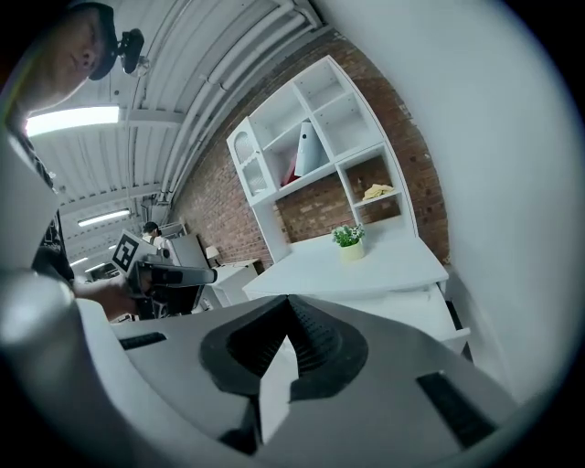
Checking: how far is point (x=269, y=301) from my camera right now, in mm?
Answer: 97 mm
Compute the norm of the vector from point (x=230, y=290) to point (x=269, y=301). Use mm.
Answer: 1460 mm
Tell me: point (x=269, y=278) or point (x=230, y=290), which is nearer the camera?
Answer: Point (x=269, y=278)
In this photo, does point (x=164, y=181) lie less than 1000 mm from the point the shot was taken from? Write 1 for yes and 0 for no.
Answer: 0
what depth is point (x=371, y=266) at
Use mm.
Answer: 540 mm
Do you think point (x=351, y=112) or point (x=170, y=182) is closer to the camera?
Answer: Point (x=351, y=112)
